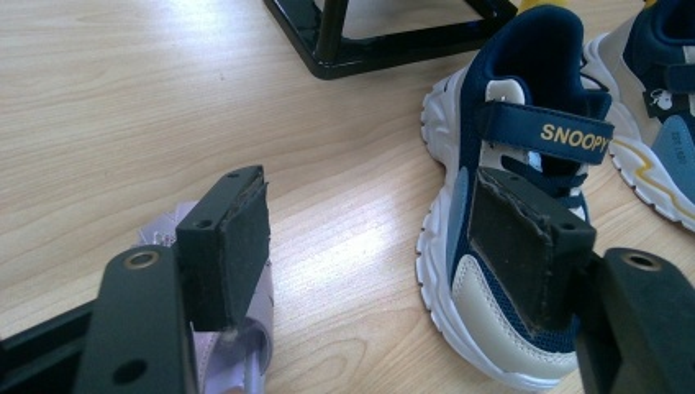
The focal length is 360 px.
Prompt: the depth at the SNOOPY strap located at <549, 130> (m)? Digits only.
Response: 0.164

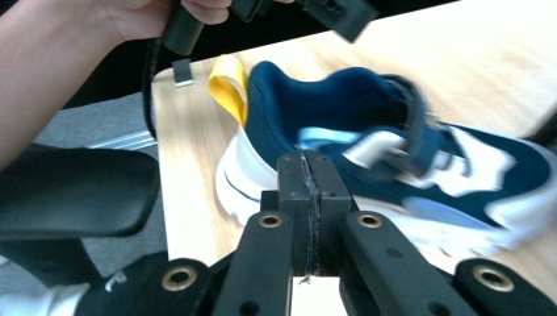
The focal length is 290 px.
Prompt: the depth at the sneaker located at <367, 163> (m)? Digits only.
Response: 0.143

